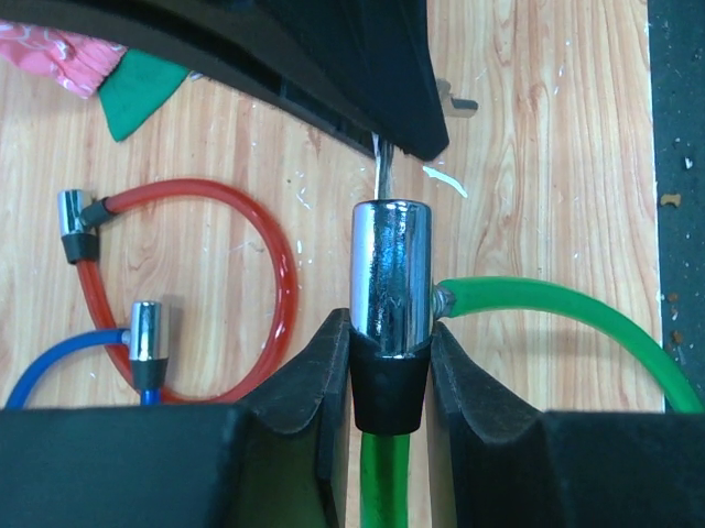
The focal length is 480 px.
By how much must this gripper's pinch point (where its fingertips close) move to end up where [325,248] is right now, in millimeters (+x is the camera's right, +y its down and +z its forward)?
(-31, -30, 163)

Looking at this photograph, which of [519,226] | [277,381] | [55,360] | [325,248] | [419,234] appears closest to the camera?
[277,381]

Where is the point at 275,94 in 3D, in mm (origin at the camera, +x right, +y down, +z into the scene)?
(-17, -38, 108)

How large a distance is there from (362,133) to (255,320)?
9.09 inches

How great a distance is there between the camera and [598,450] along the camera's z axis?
0.106ft

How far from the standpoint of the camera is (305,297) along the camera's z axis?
31.4 cm

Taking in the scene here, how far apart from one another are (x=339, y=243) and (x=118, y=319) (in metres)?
0.209

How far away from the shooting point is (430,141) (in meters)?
0.132

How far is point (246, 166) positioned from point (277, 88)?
255 millimetres

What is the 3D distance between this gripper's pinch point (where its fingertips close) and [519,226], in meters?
0.135

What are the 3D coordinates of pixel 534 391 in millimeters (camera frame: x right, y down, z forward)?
(95, 66, 238)

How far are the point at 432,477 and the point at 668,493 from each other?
0.088 m

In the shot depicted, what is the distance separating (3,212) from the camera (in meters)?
0.498

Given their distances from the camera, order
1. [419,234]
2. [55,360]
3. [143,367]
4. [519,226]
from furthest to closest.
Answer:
[55,360]
[143,367]
[519,226]
[419,234]

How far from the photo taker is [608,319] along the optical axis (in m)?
0.191

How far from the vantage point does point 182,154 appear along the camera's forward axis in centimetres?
38.7

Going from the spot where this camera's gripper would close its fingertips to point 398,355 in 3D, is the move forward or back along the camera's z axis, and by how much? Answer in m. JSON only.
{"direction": "back", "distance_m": 0.034}

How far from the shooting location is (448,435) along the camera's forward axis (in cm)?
7.8

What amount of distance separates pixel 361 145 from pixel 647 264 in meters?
0.171

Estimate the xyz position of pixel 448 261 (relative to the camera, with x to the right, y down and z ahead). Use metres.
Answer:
(0.056, -0.002, 0.269)

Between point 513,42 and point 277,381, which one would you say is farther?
point 513,42

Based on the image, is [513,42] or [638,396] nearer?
[638,396]

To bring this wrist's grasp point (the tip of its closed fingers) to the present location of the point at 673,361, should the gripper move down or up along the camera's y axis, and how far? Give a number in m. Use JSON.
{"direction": "down", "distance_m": 0.024}

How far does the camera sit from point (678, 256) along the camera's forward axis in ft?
0.720

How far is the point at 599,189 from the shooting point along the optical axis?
0.768ft

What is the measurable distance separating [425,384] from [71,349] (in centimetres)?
36.6

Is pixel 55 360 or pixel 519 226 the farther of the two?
pixel 55 360
